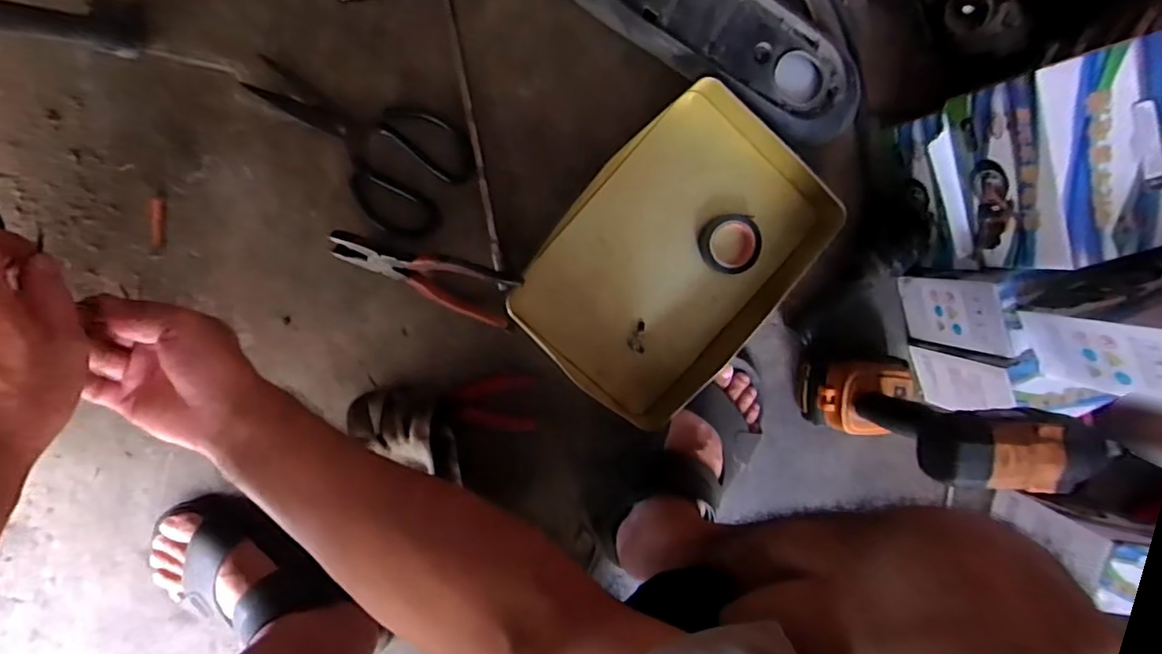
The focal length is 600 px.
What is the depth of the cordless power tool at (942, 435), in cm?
54.4
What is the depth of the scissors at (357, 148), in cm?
58.0
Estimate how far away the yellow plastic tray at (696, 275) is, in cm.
61.2
